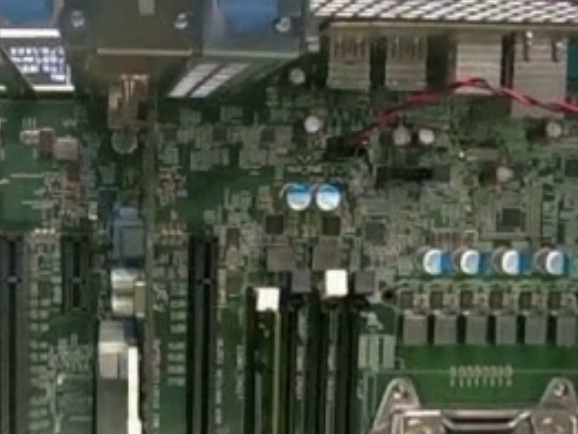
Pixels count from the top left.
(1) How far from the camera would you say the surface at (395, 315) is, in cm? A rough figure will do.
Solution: The camera is 30 centimetres from the surface at (395, 315).
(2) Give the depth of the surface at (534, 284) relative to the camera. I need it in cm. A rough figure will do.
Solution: 31 centimetres or so.
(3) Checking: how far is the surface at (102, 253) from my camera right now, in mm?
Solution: Roughly 277 millimetres.
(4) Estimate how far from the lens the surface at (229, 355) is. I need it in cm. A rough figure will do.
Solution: It's roughly 29 centimetres from the lens.
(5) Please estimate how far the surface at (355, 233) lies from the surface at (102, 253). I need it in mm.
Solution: About 83 millimetres, straight-line.
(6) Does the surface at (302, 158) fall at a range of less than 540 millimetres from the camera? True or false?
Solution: True.
